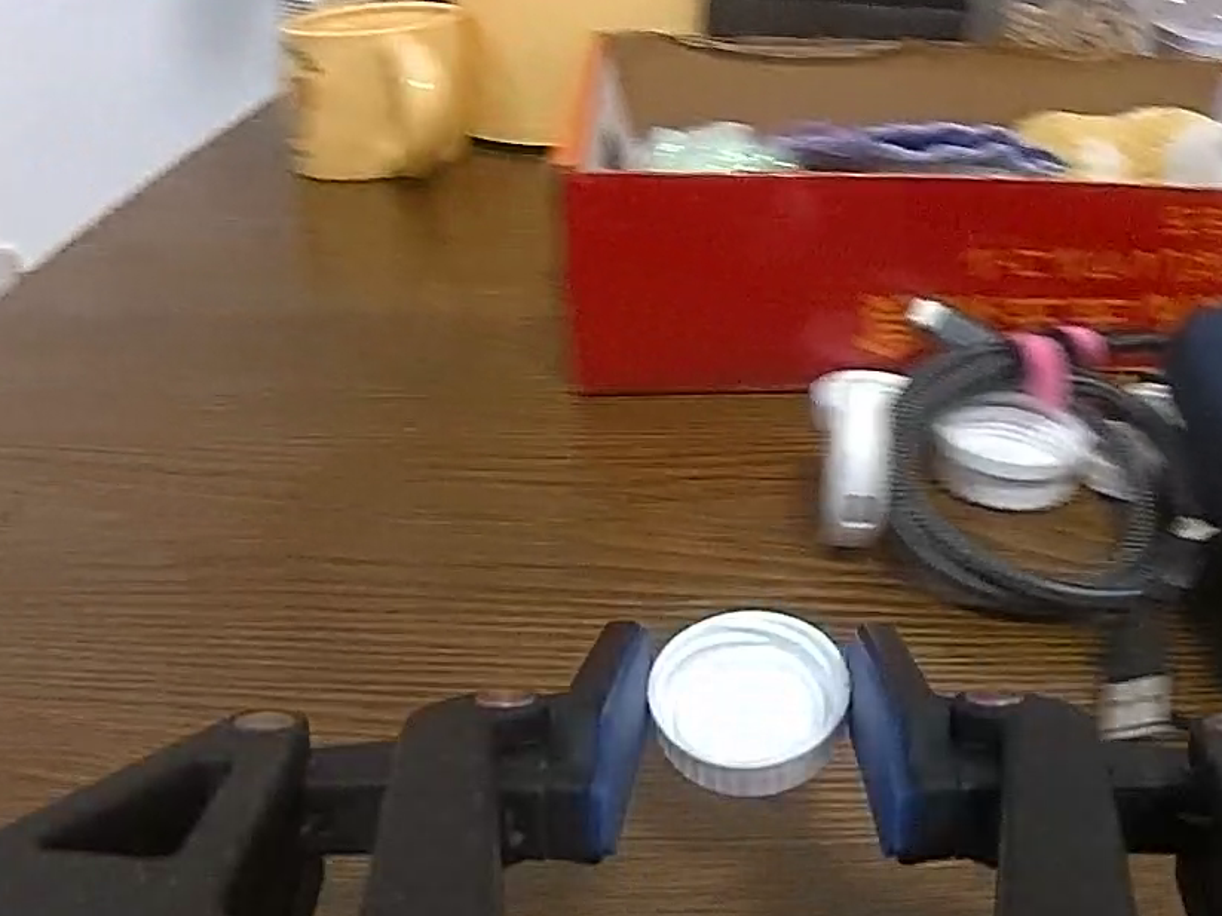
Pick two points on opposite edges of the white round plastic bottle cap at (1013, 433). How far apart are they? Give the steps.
Physical size ~ 3.2 cm
Edge pixels: (1013, 392), (1013, 509)
Size in pixels = 509 - 392 = 117 px
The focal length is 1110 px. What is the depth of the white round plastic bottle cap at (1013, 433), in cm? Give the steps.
Distance from the camera = focal length * physical size / size in pixels = 1110 * 3.2 / 117 = 30.4 cm
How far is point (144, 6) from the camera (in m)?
0.768
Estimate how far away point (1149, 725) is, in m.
0.210
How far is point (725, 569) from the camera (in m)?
0.264
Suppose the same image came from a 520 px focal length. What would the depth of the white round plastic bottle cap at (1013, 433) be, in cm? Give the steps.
Distance from the camera = focal length * physical size / size in pixels = 520 * 3.2 / 117 = 14.2 cm
